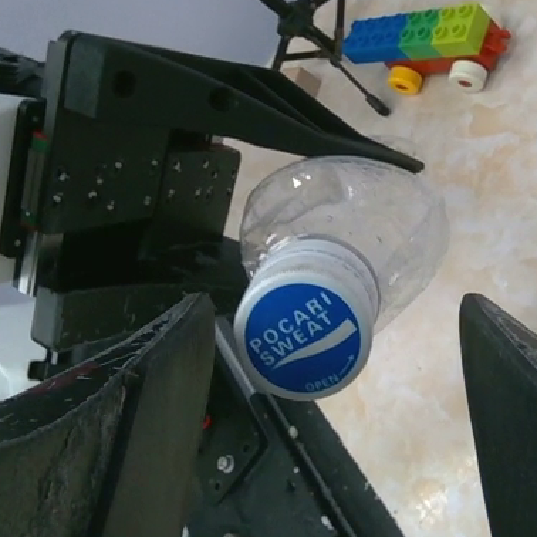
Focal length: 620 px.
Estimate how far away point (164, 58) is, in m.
0.180
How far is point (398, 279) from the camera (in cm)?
17.9
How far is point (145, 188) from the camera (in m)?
0.215
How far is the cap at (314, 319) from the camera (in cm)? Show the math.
Actual span ~ 2.8 cm
Edges: (240, 304), (372, 332)
Apparent span = sqrt((372 - 240)**2 + (332 - 304)**2) = 135 px
Depth = focal length * actual span / apparent span = 620 * 2.8 / 135 = 12.9 cm
